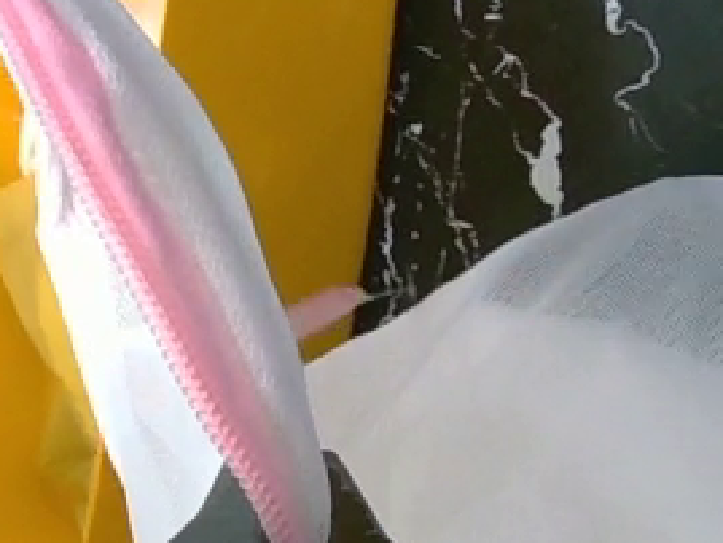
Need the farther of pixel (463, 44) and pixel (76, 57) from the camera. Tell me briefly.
Checking pixel (463, 44) against pixel (76, 57), the farther from the camera turns out to be pixel (463, 44).
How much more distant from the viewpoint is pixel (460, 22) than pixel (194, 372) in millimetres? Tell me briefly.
From the viewpoint, pixel (460, 22) is farther than pixel (194, 372) by approximately 285mm.
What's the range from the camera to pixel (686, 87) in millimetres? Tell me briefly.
Looking through the camera, pixel (686, 87) is about 320mm away.
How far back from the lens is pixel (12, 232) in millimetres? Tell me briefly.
Seen from the camera, pixel (12, 232) lies at a depth of 444mm.
